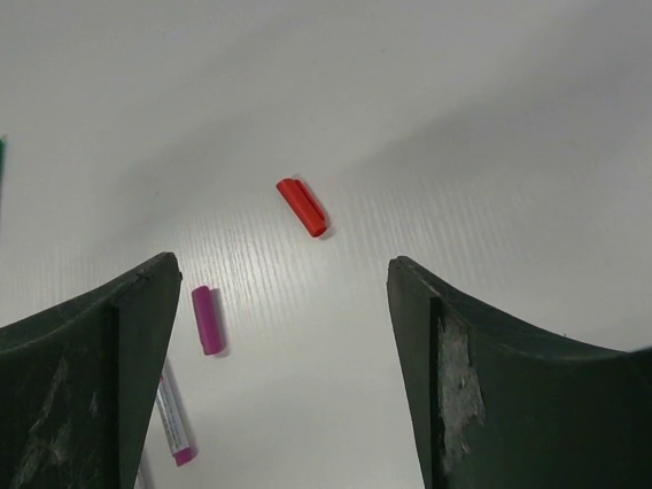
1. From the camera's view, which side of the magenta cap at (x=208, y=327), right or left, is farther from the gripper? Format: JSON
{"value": "left"}
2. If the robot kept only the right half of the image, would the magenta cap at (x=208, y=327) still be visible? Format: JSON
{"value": "no"}
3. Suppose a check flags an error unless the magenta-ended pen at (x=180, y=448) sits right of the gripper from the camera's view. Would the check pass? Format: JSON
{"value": "no"}
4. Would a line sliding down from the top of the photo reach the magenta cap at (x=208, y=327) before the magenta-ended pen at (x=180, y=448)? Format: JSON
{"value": "yes"}
